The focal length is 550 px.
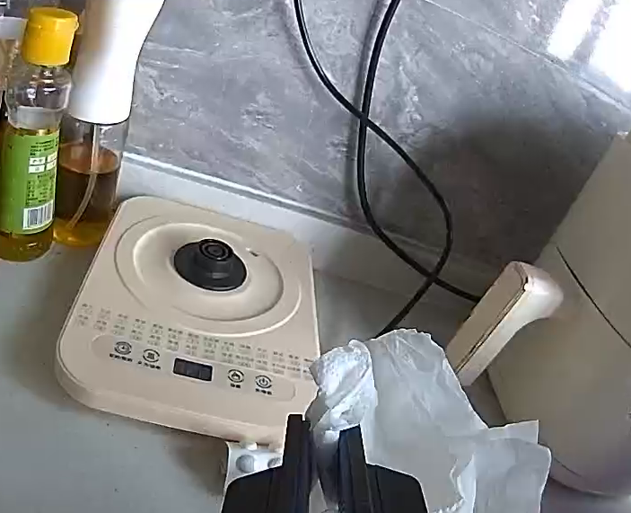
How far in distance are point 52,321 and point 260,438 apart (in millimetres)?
167

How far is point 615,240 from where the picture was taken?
360mm

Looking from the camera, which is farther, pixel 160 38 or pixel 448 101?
pixel 448 101

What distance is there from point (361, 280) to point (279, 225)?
9.6cm

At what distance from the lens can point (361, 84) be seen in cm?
44.6

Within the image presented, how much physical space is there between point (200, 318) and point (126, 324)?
53mm

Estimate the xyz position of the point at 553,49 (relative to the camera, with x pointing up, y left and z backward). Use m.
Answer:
(0.183, -0.207, -0.430)

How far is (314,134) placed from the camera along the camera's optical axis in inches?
18.49

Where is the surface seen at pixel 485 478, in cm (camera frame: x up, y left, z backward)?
(-5.8, -4.5, -13.3)

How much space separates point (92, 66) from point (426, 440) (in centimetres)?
33.9

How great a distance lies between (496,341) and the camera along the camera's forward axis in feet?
1.289

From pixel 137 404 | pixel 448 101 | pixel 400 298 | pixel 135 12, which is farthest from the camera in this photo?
pixel 400 298

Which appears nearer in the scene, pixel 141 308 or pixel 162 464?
pixel 162 464

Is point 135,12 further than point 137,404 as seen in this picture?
Yes

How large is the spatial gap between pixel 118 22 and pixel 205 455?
0.287 metres

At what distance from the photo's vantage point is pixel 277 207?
19.51 inches

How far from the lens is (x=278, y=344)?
37.5 cm

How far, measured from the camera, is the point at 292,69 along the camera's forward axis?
1.435ft

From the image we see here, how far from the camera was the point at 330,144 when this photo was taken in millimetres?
476

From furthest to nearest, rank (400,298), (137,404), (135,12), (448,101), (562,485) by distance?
(400,298)
(448,101)
(562,485)
(135,12)
(137,404)

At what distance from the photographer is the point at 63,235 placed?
415 mm

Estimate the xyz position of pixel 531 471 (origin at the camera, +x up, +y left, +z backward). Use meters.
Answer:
(-0.057, -0.058, -0.133)

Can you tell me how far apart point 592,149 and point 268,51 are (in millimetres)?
317
